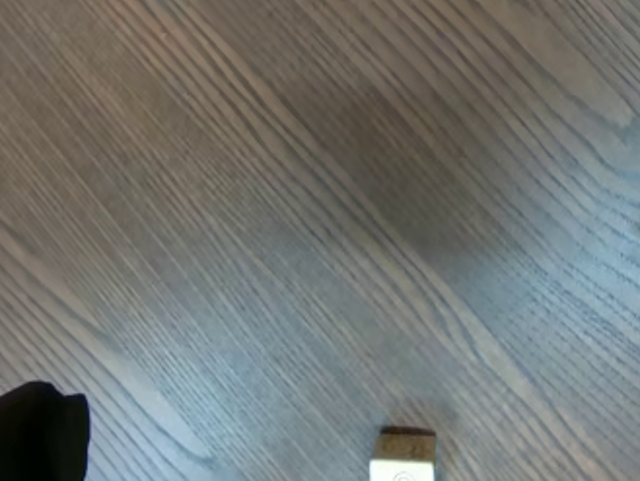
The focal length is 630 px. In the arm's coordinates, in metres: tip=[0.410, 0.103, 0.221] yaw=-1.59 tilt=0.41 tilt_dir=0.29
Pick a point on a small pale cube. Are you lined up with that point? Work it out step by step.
Small pale cube: at (401, 466)
Going straight down, the gripper lands at: (430, 237)
Gap right in the image ~ -0.011 m
Gap up in the image ~ -0.107 m
Image right, in the arm's axes = (cos(yaw), sin(yaw)) = (cos(-1.59), sin(-1.59)) = (-0.019, -1.000)
Image up, in the arm's axes = (-sin(yaw), cos(yaw)) = (1.000, -0.019)
Move = gap right * image right + gap up * image up = -0.011 * (-0.019, -1.000) + (-0.107) * (1.000, -0.019) = (-0.107, 0.013) m
Target = tip + move = (0.410, 0.103) + (-0.107, 0.013) = (0.303, 0.116) m
Distance to move = sqrt((-0.107)**2 + 0.013**2) = 0.108 m
Lined up (within 0.02 m)? 0.108 >= 0.02, so no
